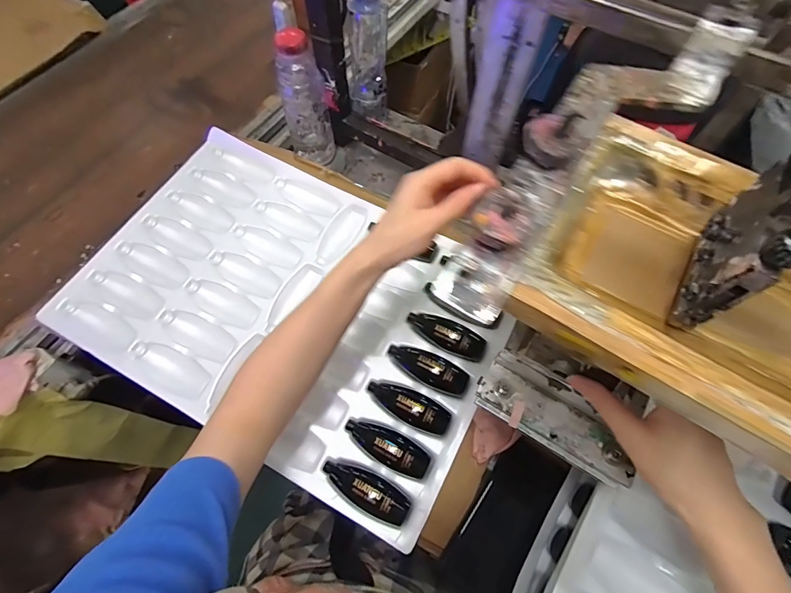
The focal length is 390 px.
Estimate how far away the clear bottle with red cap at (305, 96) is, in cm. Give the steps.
Edge pixels: (290, 27), (315, 163)
Real size ≈ 19.9 cm
Size in pixels = √((315 − 290)² + (163 − 27)²) = 138 px
Depth = focal length × real size / size in pixels = 390 × 19.9 / 138 = 56.2 cm
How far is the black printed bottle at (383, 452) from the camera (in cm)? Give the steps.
Edge pixels: (347, 422), (427, 470)
Real size ≈ 10.3 cm
Size in pixels = √((427 − 347)² + (470 − 422)²) = 93 px
Depth = focal length × real size / size in pixels = 390 × 10.3 / 93 = 43.2 cm
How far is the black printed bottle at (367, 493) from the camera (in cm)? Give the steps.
Edge pixels: (323, 465), (408, 514)
Real size ≈ 10.4 cm
Size in pixels = √((408 − 323)² + (514 − 465)²) = 98 px
Depth = focal length × real size / size in pixels = 390 × 10.4 / 98 = 41.4 cm
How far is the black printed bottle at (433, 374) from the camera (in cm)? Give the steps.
Edge pixels: (388, 348), (468, 386)
Real size ≈ 11.2 cm
Size in pixels = √((468 − 388)² + (386 − 348)²) = 89 px
Depth = focal length × real size / size in pixels = 390 × 11.2 / 89 = 49.1 cm
